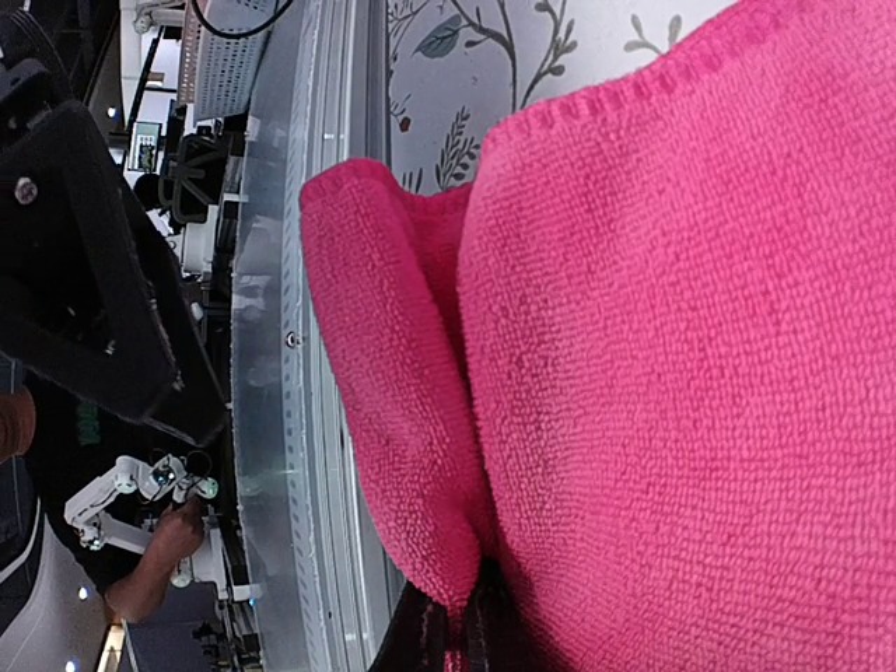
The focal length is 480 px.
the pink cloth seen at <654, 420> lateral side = Right.
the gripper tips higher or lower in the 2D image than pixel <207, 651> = Higher.
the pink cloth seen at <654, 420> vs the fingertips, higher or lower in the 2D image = Higher.
